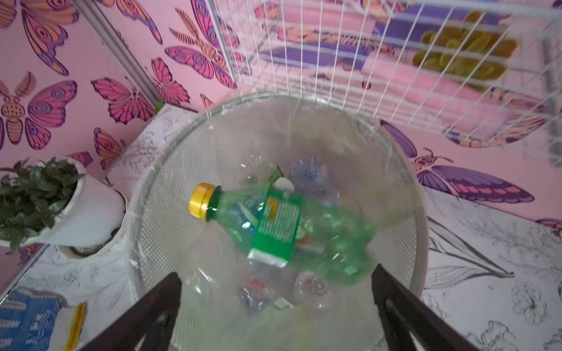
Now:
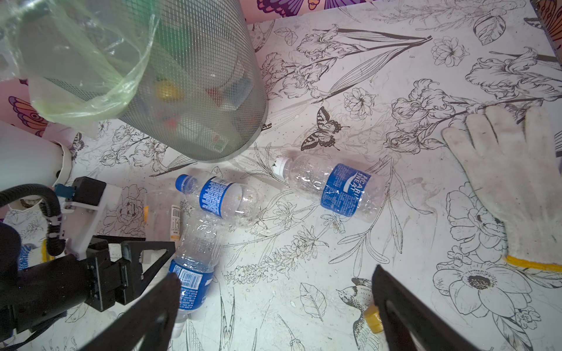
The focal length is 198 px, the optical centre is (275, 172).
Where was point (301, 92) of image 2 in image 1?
hidden
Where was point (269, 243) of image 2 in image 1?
out of view
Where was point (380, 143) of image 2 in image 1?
out of view
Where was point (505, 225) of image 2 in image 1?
out of view
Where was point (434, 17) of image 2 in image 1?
[519, 252]
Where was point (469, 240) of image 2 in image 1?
out of view
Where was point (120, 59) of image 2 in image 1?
out of view
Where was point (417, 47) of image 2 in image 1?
[497, 279]
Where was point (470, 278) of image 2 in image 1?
out of view
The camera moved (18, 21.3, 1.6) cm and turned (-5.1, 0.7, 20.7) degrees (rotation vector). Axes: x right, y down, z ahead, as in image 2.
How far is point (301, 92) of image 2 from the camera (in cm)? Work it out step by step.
Same point in image 1: hidden, so can't triangulate
Depth ≈ 39.5 cm
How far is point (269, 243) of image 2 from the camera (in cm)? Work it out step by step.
Same point in image 1: out of view, so can't triangulate
Depth ≈ 31.9 cm
